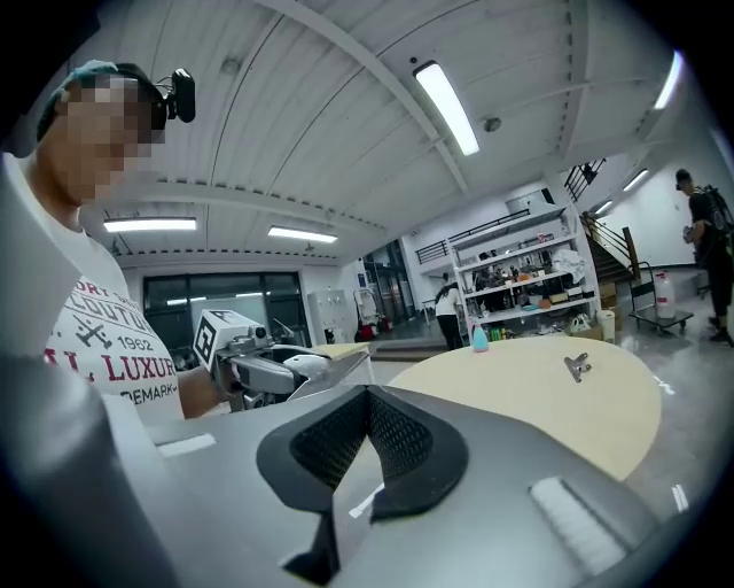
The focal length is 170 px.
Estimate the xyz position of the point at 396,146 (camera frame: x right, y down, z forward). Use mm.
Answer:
(315, -1689, 1612)

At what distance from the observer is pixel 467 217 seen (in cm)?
466.6

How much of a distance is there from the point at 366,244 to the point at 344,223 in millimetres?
1163

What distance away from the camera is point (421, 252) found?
190.27 inches

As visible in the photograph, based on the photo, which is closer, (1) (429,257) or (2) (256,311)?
(2) (256,311)

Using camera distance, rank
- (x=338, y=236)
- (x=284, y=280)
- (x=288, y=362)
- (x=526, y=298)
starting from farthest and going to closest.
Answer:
1. (x=284, y=280)
2. (x=338, y=236)
3. (x=526, y=298)
4. (x=288, y=362)

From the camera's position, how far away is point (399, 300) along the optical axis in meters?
4.910

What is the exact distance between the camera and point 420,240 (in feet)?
15.985

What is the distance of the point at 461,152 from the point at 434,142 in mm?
652

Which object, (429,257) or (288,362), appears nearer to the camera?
(288,362)

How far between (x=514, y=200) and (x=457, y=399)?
6.954 meters

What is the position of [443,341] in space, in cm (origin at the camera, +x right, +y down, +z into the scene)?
(143.0, 90.3, 311.3)

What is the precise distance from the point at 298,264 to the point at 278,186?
238.1 cm

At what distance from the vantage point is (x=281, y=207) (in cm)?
205.8

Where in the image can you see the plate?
(338, 365)

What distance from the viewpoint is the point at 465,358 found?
0.797 m

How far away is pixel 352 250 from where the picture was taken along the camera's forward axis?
4270mm

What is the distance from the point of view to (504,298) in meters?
2.464
